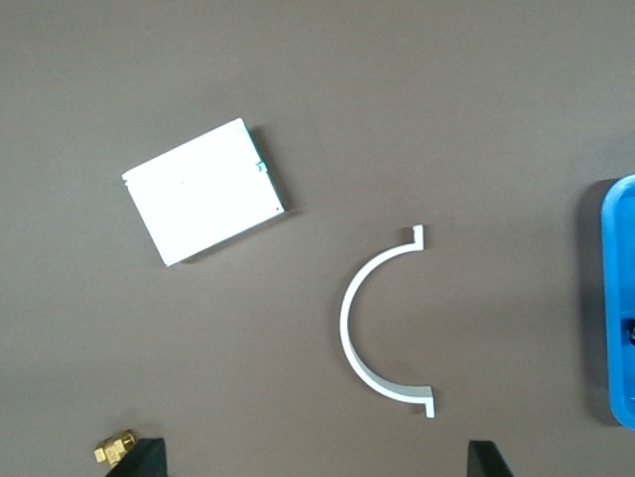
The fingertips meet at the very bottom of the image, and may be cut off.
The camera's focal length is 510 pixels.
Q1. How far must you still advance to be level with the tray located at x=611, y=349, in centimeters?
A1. 34 cm

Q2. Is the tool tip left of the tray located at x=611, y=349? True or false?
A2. True

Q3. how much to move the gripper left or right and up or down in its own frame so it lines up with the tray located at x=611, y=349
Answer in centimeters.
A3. Right: 27 cm, down: 4 cm

